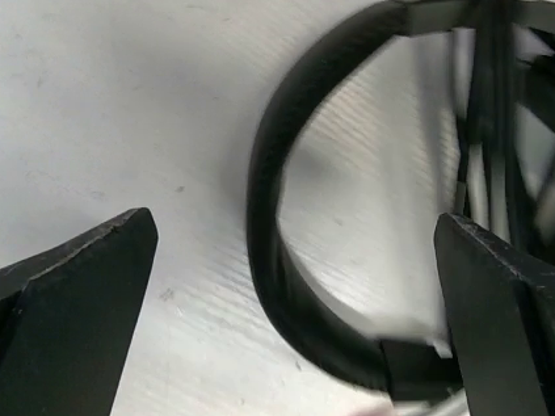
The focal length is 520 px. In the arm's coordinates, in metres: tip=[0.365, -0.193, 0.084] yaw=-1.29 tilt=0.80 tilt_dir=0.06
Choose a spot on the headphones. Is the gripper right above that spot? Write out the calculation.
Headphones: pixel (265, 187)
Where the gripper would land: (268, 192)
Gap right in the image ~ -0.001 m
Gap up in the image ~ 0.001 m
Image right, in the arm's axes = (cos(yaw), sin(yaw)) = (cos(-1.29), sin(-1.29)) = (0.277, -0.961)
Image up, in the arm's axes = (-sin(yaw), cos(yaw)) = (0.961, 0.277)
Move = gap right * image right + gap up * image up = -0.001 * (0.277, -0.961) + 0.001 * (0.961, 0.277) = (0.001, 0.001) m
Target = tip + move = (0.365, -0.193) + (0.001, 0.001) = (0.366, -0.192) m
Length of the move = sqrt(0.001**2 + 0.001**2) = 0.001 m
Lined up (within 0.02 m)? 0.001 < 0.02, so yes
